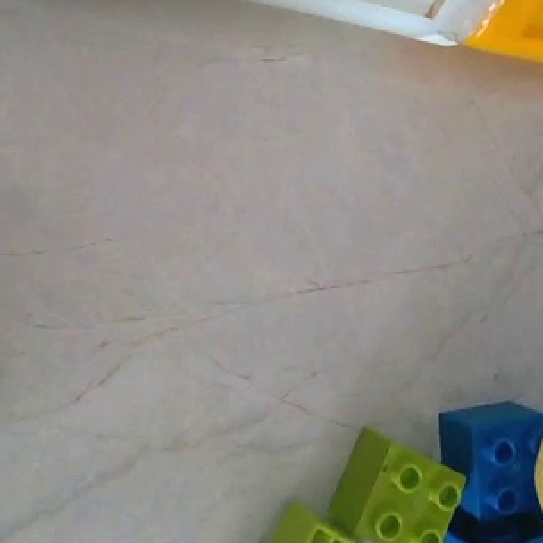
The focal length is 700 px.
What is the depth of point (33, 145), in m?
0.220
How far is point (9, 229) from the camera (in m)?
0.216
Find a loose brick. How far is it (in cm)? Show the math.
Location: (400, 492)
Opposite edges: (344, 474), (450, 520)
Span in the image = √((450 - 344)² + (520 - 474)²) = 116 px
Actual span ≈ 3.6 cm
Distance = focal length · actual span / span in the image = 700 · 3.6 / 116 = 21.7 cm
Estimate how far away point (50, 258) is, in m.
0.219
